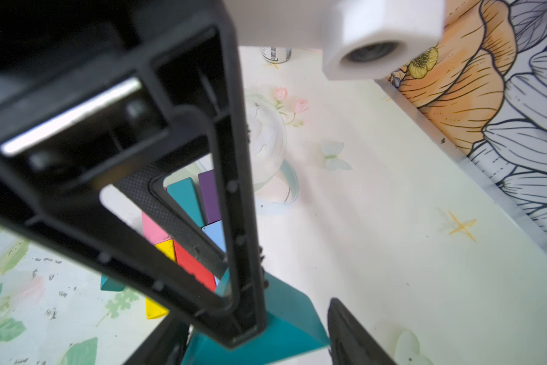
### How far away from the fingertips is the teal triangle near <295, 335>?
The teal triangle near <295, 335> is 0.023 m away.

